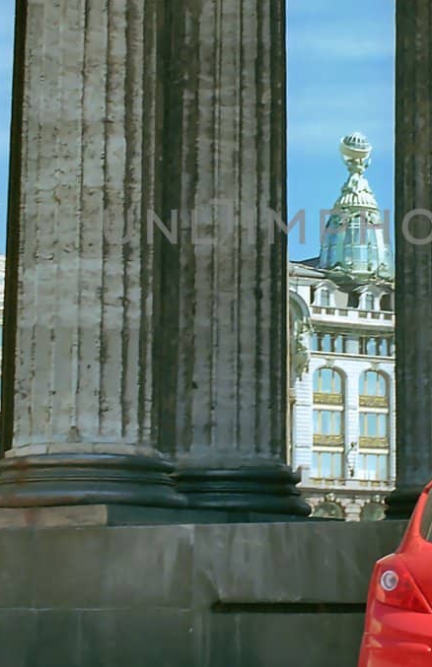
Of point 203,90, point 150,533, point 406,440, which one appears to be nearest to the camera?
point 150,533

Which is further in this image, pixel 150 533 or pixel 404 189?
pixel 404 189

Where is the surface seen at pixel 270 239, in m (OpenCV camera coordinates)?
(0.73, -1.26, 25.25)

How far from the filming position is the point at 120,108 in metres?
22.3

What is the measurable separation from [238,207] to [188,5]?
2.88 m

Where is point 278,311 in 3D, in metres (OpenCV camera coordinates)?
(0.84, -0.29, 25.35)

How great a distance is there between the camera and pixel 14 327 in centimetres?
4158

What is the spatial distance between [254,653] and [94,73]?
7.12m

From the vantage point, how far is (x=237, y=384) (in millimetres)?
24750

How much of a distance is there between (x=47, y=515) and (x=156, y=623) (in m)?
1.99

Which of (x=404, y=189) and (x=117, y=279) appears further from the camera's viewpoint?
(x=404, y=189)

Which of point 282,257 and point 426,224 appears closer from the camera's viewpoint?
point 282,257

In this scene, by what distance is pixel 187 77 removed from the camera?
25280 millimetres

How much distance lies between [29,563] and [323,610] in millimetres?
3557

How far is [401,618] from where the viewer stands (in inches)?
440

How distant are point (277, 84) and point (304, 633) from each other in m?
8.79

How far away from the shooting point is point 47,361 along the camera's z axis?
2197cm

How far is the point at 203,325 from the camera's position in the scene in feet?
81.6

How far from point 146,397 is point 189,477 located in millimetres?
2477

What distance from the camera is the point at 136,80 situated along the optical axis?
22454mm

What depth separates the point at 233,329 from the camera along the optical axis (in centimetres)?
2484

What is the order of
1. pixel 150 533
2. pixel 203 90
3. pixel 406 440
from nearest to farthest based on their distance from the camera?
pixel 150 533, pixel 203 90, pixel 406 440

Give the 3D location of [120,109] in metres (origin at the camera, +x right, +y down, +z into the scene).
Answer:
(-1.13, -2.65, 22.30)
